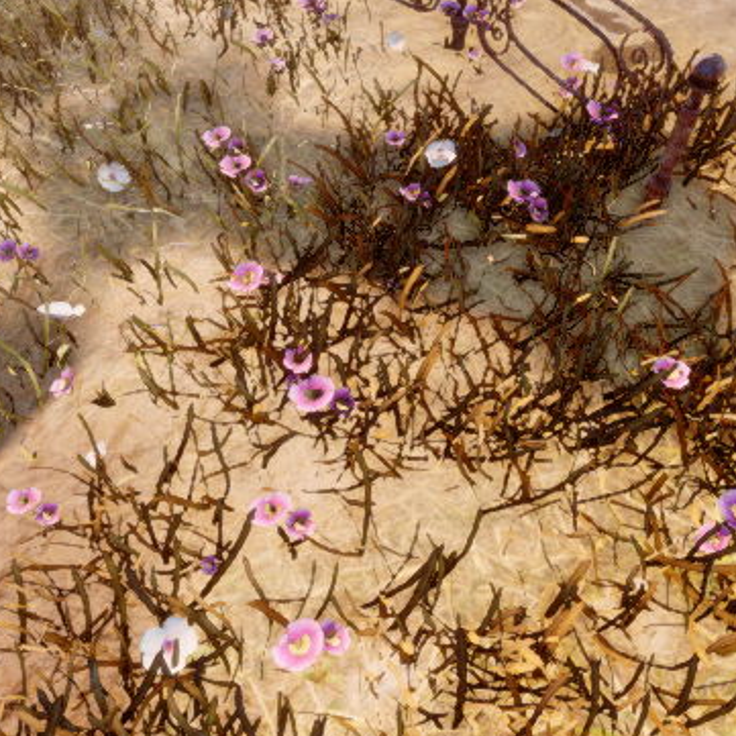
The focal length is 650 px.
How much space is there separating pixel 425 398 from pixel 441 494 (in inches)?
19.8

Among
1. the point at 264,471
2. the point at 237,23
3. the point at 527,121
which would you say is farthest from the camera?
the point at 237,23

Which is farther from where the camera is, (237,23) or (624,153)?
(237,23)

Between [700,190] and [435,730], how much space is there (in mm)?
3327

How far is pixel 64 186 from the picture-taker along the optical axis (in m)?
4.39

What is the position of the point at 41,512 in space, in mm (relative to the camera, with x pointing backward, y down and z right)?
(-2772, 579, -1291)

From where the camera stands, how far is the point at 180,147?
4217 mm

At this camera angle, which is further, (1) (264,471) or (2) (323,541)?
(1) (264,471)

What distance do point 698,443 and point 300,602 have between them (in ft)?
5.86

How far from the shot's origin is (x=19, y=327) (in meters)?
3.79

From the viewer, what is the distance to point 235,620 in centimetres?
259

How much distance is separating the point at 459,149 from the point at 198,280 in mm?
1634

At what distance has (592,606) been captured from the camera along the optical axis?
242cm

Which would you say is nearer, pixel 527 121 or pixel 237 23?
pixel 527 121

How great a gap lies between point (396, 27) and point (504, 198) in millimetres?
2071

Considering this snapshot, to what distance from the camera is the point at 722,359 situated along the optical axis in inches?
111

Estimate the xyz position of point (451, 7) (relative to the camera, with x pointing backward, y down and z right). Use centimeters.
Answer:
(-439, -248, 59)

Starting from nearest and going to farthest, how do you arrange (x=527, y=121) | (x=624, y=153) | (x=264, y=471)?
(x=264, y=471)
(x=624, y=153)
(x=527, y=121)

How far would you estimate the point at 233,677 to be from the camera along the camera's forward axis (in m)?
2.32

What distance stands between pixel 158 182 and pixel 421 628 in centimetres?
326

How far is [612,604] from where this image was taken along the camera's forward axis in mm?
2459

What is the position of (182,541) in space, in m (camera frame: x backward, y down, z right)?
(-2.88, 0.74, -0.77)

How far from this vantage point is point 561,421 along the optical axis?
291cm
